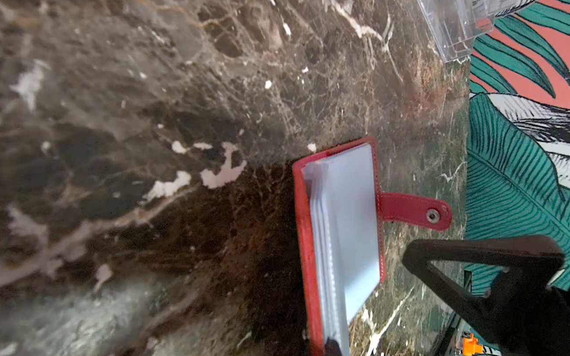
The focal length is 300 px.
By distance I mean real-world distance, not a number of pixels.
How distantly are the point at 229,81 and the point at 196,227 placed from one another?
0.174 feet

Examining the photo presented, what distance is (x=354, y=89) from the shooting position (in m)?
0.191

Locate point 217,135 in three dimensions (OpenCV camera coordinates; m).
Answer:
(-0.024, -0.015, 0.114)

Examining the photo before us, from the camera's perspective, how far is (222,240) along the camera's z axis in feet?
0.378

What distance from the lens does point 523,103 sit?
0.524m

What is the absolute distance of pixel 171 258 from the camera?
101 mm

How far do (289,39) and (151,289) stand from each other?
4.47 inches

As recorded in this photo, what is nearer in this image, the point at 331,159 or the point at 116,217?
the point at 116,217

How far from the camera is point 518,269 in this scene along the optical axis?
14.6 centimetres

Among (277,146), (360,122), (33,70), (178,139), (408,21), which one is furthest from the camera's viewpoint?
(408,21)

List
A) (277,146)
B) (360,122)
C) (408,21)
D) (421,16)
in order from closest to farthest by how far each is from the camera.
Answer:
(277,146) < (360,122) < (408,21) < (421,16)

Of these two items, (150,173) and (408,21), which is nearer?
(150,173)

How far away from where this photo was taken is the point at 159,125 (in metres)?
0.098

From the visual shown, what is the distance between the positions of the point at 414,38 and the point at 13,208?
1.004ft

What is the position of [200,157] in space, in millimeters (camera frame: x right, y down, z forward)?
(-29, -7, 109)

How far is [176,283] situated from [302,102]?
0.095m

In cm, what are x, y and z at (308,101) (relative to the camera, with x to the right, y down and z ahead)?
(1.3, -3.7, 15.5)

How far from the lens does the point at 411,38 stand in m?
0.269

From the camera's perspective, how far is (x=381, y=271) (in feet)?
0.687

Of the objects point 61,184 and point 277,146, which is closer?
point 61,184

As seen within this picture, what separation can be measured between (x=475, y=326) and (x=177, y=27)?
206 millimetres

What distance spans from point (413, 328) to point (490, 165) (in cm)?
42.6

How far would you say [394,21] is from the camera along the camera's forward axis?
238 mm
